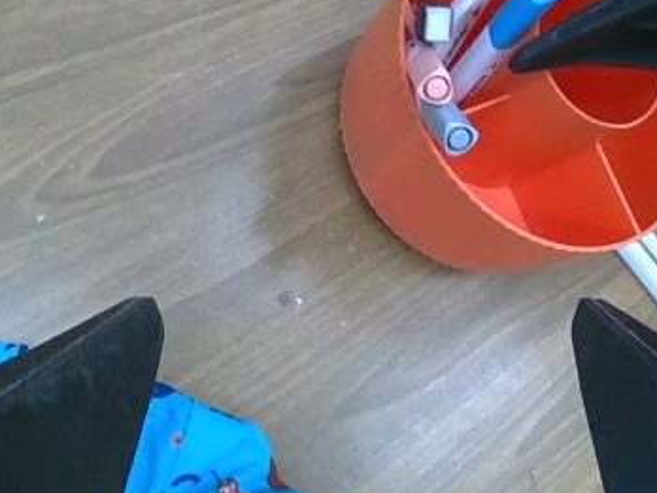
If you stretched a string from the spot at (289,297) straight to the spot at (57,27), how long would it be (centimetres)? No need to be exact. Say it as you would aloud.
Sixteen centimetres
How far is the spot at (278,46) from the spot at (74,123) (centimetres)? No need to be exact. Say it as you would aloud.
Ten centimetres
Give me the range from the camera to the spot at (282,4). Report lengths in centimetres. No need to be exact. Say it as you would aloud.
Thirty-seven centimetres
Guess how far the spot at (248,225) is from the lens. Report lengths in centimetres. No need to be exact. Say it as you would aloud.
Thirty-four centimetres
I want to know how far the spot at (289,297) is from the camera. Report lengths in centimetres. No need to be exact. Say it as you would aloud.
Thirty-four centimetres
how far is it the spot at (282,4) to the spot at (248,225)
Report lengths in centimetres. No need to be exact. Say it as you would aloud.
Eleven centimetres
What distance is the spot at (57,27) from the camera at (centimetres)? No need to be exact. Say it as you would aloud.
Thirty-three centimetres
